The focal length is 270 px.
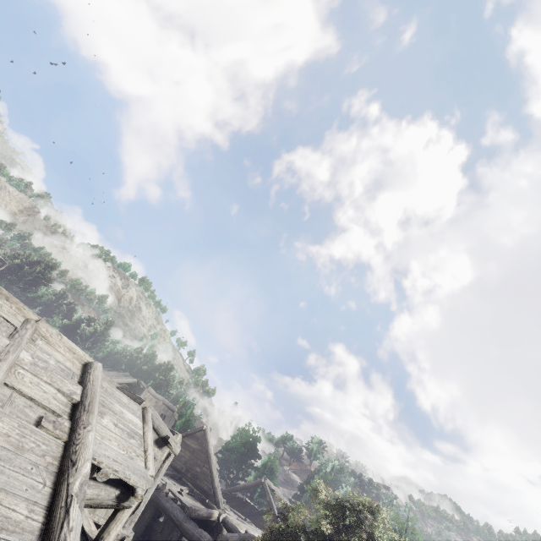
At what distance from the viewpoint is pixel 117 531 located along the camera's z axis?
665cm

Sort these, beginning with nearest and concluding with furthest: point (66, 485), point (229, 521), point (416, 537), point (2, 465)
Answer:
point (2, 465)
point (66, 485)
point (229, 521)
point (416, 537)

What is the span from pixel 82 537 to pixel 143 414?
2.98 meters

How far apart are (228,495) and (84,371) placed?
23.7 m

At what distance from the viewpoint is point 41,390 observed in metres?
6.02

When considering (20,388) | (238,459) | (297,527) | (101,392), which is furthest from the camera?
(238,459)

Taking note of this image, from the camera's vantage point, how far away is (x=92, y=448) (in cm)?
579

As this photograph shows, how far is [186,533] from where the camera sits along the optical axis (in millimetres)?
12281

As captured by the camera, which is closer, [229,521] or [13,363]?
[13,363]

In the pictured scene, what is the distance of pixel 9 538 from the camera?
381 centimetres

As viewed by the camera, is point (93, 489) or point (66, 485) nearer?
point (66, 485)

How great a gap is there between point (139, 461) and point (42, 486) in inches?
122

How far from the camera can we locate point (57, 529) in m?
4.20

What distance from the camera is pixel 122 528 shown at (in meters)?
8.80

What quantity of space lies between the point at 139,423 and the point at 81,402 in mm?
2513

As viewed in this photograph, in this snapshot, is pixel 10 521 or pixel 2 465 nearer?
pixel 10 521

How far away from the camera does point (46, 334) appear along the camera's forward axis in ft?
24.3

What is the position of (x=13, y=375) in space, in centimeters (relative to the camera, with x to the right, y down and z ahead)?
(-540, 221, 567)

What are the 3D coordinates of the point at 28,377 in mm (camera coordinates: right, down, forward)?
(-5333, 2355, 5957)

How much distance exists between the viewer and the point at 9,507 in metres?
4.06

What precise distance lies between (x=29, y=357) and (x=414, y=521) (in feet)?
103

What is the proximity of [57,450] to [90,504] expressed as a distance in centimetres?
188

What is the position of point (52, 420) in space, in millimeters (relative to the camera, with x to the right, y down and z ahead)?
(-4614, 3181, 5734)
